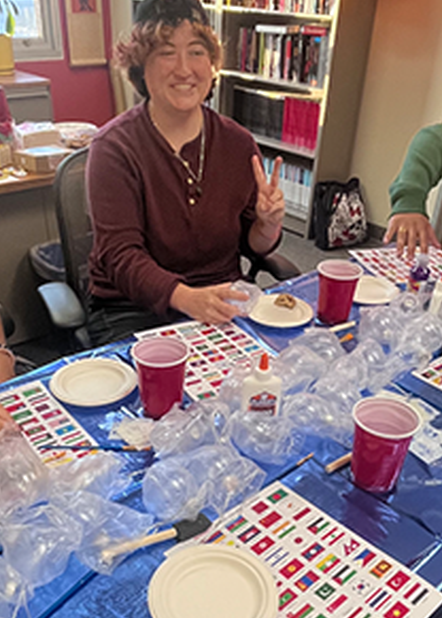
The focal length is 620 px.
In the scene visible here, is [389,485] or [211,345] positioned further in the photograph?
[211,345]

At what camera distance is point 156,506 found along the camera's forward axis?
97 cm

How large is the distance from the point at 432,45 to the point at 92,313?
2683 millimetres

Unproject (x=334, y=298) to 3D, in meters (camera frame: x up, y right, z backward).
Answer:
(0.01, 0.29, -1.55)

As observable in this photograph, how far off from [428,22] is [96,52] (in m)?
3.04

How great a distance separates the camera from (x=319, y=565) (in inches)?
34.5

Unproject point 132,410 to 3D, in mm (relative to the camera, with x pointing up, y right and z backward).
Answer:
(-215, -175, -1226)

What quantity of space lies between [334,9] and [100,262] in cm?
250

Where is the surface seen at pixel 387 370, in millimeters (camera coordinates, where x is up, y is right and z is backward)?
(-149, 378, -1362)

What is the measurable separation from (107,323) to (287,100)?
9.31ft

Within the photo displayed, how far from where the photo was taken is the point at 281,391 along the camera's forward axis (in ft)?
3.88

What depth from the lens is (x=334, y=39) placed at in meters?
3.70

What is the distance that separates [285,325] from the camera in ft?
5.05

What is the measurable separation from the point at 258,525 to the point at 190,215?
46.6 inches

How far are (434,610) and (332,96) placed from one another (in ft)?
11.4

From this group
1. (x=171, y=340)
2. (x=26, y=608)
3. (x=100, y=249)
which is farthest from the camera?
(x=100, y=249)

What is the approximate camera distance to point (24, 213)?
264cm

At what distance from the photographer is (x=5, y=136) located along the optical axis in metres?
2.86

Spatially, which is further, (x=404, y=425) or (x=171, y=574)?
(x=404, y=425)

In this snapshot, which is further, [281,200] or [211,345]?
[281,200]

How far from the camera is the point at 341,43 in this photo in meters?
3.75

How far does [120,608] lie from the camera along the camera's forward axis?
0.81 m

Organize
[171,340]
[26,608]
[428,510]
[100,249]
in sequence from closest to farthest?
[26,608]
[428,510]
[171,340]
[100,249]
